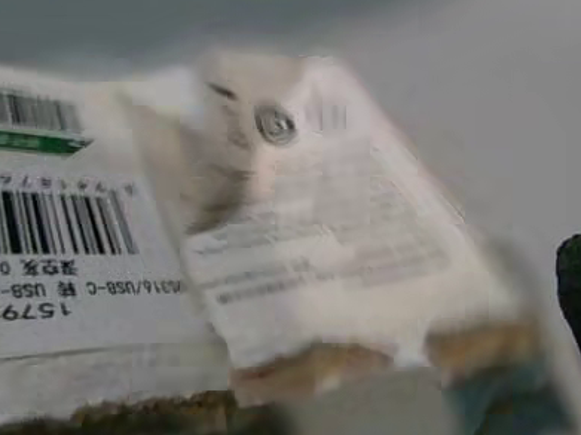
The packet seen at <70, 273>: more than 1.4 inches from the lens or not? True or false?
True
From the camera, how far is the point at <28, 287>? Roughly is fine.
Approximately 3 inches
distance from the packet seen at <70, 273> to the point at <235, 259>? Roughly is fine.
Approximately 1 inch
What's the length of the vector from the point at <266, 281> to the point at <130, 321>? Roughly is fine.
Approximately 1 inch
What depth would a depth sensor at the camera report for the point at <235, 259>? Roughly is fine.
Approximately 4 inches
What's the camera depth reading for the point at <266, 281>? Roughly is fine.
Approximately 4 inches
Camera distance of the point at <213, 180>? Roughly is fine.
Approximately 4 inches
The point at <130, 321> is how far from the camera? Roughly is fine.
Approximately 3 inches
